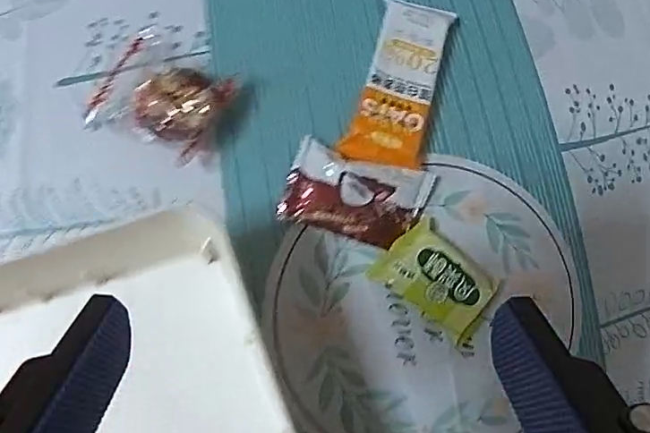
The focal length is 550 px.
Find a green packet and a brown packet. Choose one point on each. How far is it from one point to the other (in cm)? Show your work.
Green packet: pixel (439, 284), depth ≈ 30.7 cm
Brown packet: pixel (354, 203), depth ≈ 32.1 cm
Difference across the image ≈ 6.7 cm
Depth difference = 32.1 - 30.7 = 1.4 cm
Straight-line distance = sqrt(difference across the image^2 + depth difference^2) = sqrt(6.7^2 + 1.4^2) = 6.8 cm
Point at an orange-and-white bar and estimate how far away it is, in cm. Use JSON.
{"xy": [398, 87], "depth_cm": 34.0}
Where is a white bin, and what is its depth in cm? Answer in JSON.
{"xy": [58, 279], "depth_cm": 27.7}
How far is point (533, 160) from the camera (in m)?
0.35
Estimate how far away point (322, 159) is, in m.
0.33
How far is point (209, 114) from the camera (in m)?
0.32
